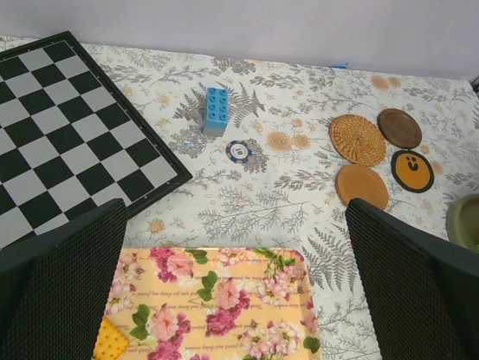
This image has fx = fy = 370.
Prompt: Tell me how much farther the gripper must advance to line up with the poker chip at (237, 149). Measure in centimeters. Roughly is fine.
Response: ~29 cm

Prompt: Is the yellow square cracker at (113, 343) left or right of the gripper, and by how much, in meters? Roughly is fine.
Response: 0.13 m to the left

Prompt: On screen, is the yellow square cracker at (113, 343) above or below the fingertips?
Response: below

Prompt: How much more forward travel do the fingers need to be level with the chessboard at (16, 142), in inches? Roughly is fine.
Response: ~9 in

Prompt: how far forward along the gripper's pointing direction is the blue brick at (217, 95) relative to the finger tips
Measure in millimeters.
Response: ~354 mm

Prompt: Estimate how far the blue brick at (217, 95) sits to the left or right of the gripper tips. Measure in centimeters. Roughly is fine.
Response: 4 cm to the left

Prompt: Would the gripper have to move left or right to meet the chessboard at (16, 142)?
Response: left

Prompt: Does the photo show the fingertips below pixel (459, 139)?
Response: yes

